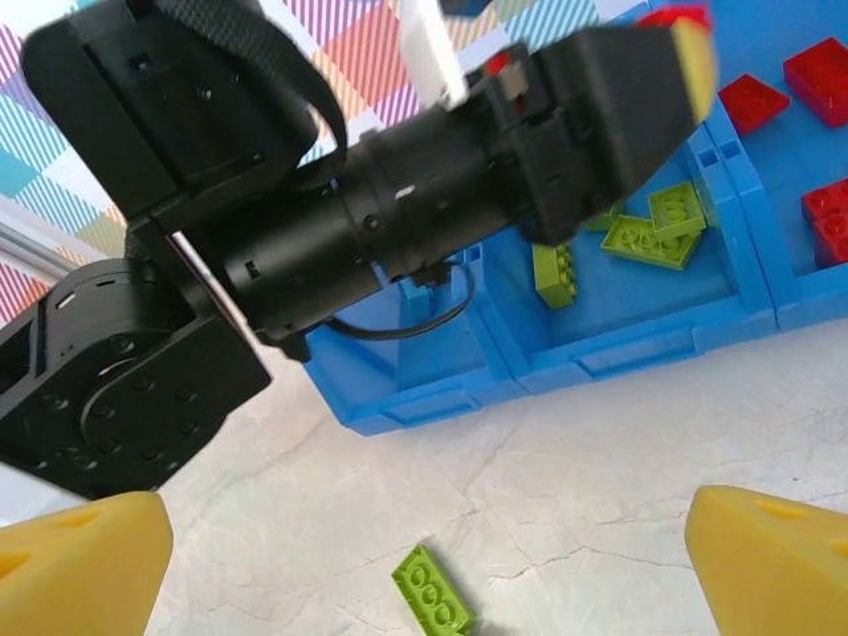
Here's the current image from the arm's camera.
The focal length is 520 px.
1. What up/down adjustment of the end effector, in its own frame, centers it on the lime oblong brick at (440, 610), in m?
down: 0.255 metres
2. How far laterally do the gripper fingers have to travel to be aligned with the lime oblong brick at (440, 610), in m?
right: 0.013 metres
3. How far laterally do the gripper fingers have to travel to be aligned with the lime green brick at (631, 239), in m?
right: 0.161 metres
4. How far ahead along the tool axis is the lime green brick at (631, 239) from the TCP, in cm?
31.8 centimetres
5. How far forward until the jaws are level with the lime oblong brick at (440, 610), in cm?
15.7 centimetres
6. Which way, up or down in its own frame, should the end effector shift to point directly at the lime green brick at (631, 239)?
down
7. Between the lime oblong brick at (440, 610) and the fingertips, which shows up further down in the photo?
the lime oblong brick at (440, 610)
